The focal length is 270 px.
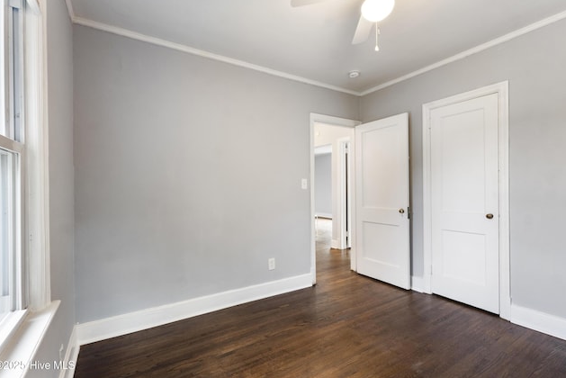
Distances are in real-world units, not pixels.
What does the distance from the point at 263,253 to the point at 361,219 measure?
5.07 feet

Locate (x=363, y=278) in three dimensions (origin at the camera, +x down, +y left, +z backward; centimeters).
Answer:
(122, -111, -364)

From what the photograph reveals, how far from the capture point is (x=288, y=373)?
1.77 metres

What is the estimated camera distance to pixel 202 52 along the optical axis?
2.65 m

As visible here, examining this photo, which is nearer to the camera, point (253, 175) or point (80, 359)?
point (80, 359)

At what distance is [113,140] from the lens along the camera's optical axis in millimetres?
2254

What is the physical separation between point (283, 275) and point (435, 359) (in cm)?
169

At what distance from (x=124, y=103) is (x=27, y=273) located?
5.18ft

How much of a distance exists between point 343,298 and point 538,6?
3066mm

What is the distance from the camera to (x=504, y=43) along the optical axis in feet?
8.13

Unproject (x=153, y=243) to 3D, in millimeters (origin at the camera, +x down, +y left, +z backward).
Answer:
(493, 1172, -2399)

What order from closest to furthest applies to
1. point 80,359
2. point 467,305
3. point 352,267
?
point 80,359 → point 467,305 → point 352,267

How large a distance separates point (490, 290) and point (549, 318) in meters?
0.43

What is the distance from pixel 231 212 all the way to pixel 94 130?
1.40 meters

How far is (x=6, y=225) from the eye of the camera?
44.1 inches

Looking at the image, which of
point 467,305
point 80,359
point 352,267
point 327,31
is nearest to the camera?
point 80,359

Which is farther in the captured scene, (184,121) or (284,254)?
(284,254)

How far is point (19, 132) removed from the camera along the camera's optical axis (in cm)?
120

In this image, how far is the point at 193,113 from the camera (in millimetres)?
2611

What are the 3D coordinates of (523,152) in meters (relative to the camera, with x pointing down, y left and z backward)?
(-0.32, -2.12, -2.37)

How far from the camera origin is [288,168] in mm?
3232

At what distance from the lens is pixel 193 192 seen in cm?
260
